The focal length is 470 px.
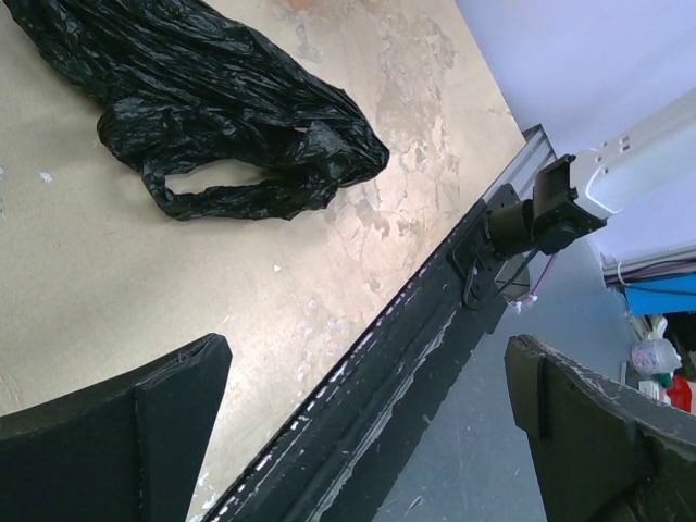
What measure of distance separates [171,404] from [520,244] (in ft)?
1.64

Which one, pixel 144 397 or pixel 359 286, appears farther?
pixel 359 286

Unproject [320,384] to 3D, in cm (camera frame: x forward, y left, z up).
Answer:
(39.8, 2.2, -10.4)

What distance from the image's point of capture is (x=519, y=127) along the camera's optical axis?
31.62 inches

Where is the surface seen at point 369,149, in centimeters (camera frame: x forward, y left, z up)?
(37.6, -1.8, 8.9)

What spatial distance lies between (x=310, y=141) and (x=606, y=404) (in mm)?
263

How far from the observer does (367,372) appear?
424 mm

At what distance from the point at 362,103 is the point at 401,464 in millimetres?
366

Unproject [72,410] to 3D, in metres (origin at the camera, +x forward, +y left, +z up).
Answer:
(0.091, 0.051, -0.028)

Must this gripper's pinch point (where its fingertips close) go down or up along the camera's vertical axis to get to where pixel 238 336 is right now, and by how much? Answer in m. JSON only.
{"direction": "down", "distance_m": 0.030}

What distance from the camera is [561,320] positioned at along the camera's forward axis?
26.55 inches

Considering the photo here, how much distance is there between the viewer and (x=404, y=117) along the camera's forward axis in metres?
0.55

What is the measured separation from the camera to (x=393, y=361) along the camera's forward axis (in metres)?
0.45

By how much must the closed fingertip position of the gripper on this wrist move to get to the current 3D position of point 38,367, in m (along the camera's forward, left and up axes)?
(0.132, 0.181, -0.033)

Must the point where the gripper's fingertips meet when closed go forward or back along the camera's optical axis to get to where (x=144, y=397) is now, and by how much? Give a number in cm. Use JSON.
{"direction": "back", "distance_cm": 4.2}

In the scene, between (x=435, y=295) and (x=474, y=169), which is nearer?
(x=435, y=295)

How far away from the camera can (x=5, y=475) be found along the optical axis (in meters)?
0.07

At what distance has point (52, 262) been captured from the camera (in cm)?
29.6

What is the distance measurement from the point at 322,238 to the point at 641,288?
27.20 inches

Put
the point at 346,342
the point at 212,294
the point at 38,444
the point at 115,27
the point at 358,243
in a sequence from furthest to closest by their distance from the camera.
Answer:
the point at 358,243
the point at 346,342
the point at 212,294
the point at 115,27
the point at 38,444

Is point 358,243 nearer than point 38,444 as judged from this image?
No

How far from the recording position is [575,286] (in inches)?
28.89

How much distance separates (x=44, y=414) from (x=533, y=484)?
0.58 meters

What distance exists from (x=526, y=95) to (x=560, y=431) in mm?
771

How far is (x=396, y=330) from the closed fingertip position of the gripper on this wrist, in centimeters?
31.5

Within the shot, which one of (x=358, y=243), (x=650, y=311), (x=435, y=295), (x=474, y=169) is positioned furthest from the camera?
(x=650, y=311)

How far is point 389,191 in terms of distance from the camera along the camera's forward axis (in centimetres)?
50.2
